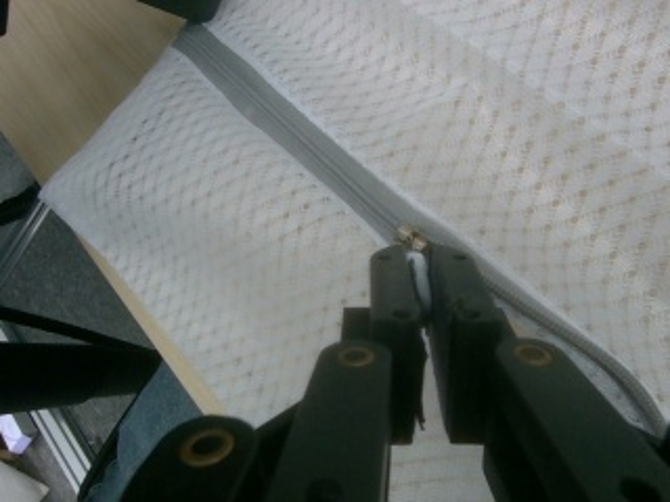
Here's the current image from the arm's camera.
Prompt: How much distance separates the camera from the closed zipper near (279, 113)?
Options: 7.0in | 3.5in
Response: 7.0in

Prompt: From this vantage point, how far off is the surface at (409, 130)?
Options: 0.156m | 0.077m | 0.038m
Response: 0.156m

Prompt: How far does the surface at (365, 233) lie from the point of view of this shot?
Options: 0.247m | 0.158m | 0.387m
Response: 0.158m

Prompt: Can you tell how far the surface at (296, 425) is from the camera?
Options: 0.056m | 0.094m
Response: 0.056m

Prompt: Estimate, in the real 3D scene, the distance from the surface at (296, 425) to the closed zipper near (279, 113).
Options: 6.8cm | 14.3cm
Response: 14.3cm

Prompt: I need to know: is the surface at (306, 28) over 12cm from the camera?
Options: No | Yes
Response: Yes

